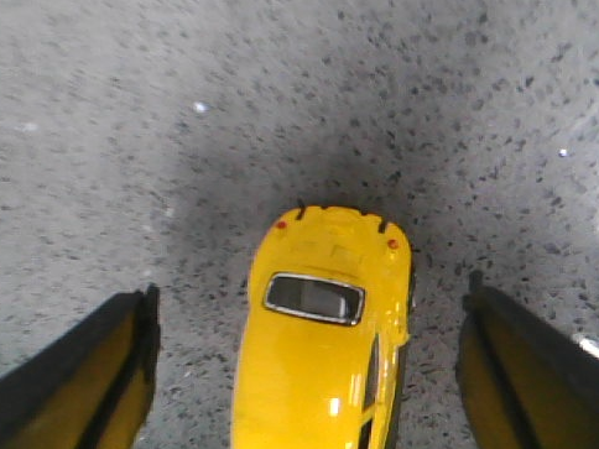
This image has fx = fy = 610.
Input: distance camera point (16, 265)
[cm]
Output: 23.3 cm
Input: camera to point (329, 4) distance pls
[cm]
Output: 18.0 cm
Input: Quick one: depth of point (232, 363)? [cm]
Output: 20.8 cm
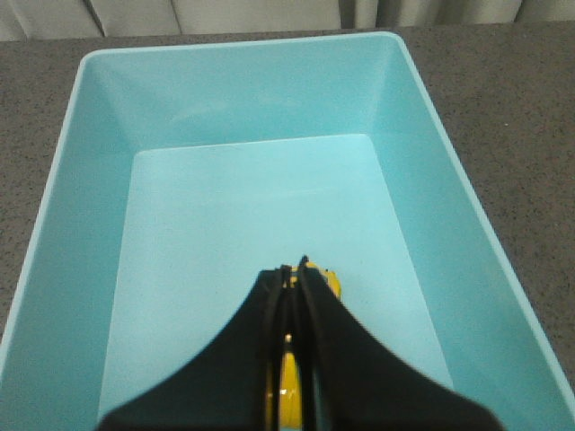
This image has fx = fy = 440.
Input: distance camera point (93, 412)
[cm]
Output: 25.9 cm
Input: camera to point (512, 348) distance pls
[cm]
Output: 21.4 cm
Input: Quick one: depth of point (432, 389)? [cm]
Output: 6.5 cm
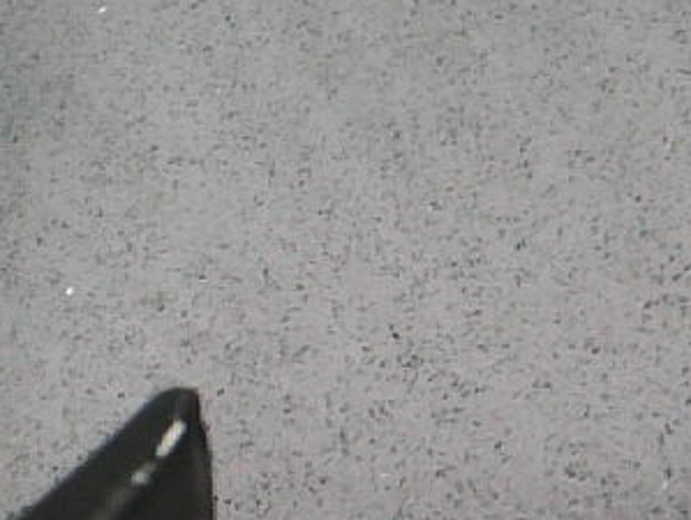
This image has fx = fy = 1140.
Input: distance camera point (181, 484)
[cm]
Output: 10.3 cm
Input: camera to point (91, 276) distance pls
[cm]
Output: 46.0 cm
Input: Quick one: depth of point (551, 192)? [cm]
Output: 39.7 cm
